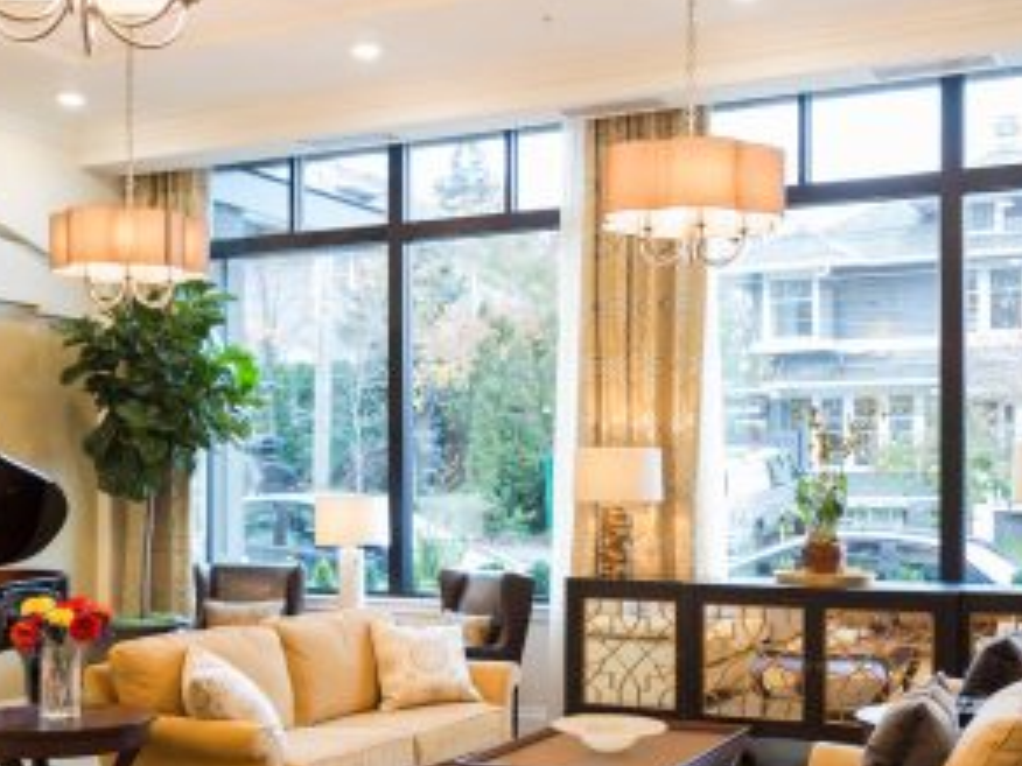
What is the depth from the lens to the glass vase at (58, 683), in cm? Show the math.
Edge pixels: (64, 637), (64, 720)
True size across the line of sight ~ 26.1 cm
Apparent size = 720 - 637 = 83 px
Focal length ~ 1430 px
Distance = focal length * true size / apparent size = 1430 * 26.1 / 83 = 449.7 cm
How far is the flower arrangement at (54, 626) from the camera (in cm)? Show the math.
Edge pixels: (9, 628), (111, 614)
True size across the line of sight ~ 32.5 cm
Apparent size = sqrt((111 - 9)**2 + (628 - 614)**2) = 103 px
Distance = focal length * true size / apparent size = 1430 * 32.5 / 103 = 451.2 cm
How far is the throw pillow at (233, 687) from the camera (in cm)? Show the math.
Edge pixels: (182, 696), (283, 720)
True size across the line of sight ~ 34.1 cm
Apparent size = sqrt((283 - 182)**2 + (720 - 696)**2) = 104 px
Distance = focal length * true size / apparent size = 1430 * 34.1 / 104 = 468.9 cm
